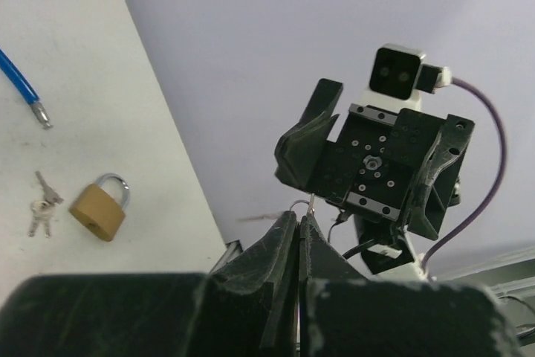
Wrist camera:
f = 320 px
For alignment with the key located at (50,196), is a rightward move of the end effector required?
Options: No | Yes
No
For alignment with the brass padlock, is a rightward move of the end effector required?
Options: Yes | No
No
Approach-axis distance from fingertips to the key located at (50,196), please.
Options: 6 cm | 9 cm | 14 cm
14 cm
How far is it, along the gripper's heading, from the fingertips to the brass padlock?
Options: 30 cm | 8 cm | 60 cm | 15 cm
15 cm
